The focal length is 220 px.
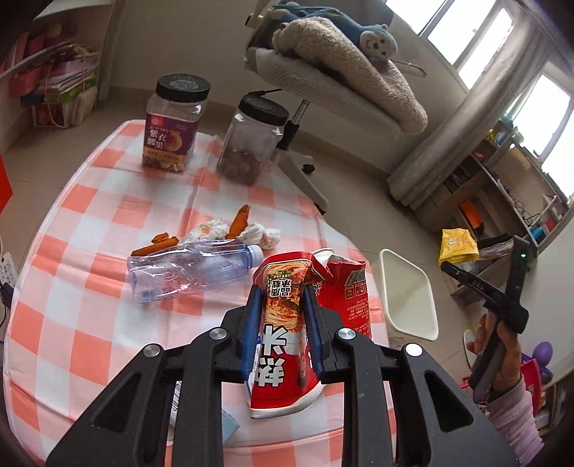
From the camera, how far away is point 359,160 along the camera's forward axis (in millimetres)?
1432

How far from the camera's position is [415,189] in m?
1.313

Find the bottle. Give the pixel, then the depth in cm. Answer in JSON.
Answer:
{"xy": [190, 268], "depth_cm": 27.4}

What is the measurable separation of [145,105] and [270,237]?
1.197 meters

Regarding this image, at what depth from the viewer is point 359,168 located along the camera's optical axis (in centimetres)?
148.1

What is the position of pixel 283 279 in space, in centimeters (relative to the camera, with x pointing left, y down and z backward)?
(-0.1, 2.2, -11.6)

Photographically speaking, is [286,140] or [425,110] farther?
[425,110]

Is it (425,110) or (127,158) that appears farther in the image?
(425,110)

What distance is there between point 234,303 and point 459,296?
1.677m

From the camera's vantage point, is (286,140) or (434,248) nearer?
(286,140)

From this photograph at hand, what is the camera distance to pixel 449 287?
115.7 cm

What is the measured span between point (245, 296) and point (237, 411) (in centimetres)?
15.7

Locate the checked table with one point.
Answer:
(93,287)

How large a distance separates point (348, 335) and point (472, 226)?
1799 mm

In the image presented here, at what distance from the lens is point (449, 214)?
4.637 feet

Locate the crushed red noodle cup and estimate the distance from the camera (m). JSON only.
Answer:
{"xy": [285, 338], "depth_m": 0.095}

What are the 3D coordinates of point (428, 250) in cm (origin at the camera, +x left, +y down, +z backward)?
(-103.7, 8.9, -132.2)

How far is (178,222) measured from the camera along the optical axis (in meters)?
0.316

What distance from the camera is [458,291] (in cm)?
110.9

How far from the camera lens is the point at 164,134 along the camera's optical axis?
0.302 metres
